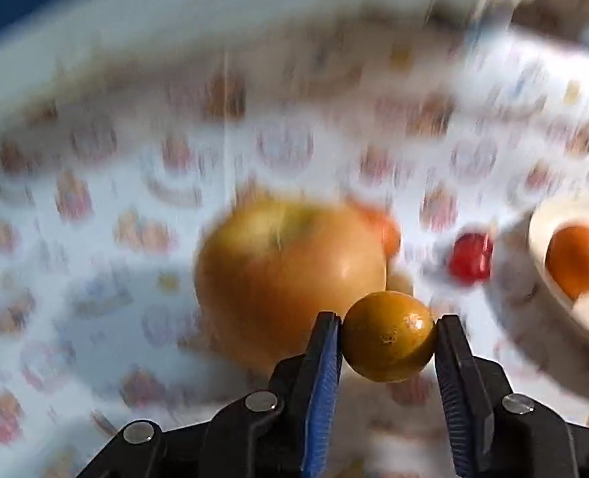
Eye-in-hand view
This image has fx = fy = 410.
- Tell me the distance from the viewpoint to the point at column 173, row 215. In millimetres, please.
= 267
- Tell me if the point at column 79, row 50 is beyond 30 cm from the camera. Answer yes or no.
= No
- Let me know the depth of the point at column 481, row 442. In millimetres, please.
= 63
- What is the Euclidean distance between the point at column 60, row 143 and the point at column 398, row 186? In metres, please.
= 0.235
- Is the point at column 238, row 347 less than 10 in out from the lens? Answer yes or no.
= Yes
